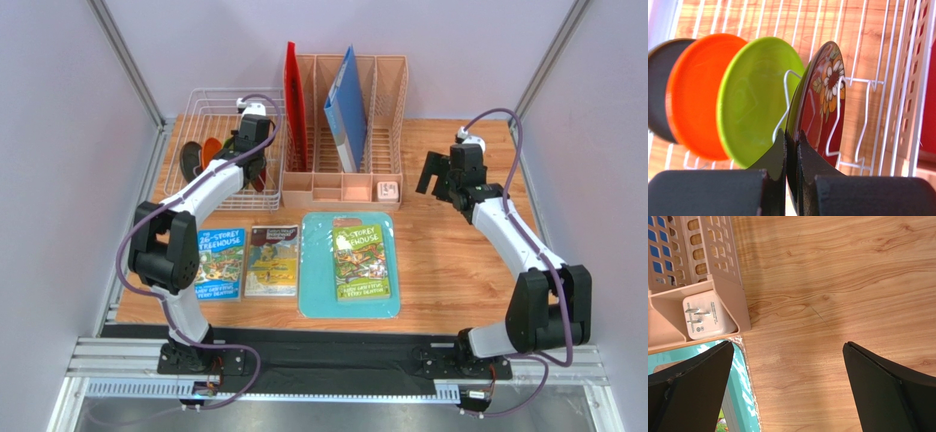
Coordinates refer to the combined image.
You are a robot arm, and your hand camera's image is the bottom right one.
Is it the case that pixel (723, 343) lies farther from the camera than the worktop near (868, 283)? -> Nope
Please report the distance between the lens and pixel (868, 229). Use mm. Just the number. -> 263
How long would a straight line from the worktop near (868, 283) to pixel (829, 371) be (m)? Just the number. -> 0.134
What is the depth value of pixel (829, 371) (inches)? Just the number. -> 10.9
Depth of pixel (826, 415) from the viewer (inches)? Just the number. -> 11.1
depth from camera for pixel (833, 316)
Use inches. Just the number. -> 10.8
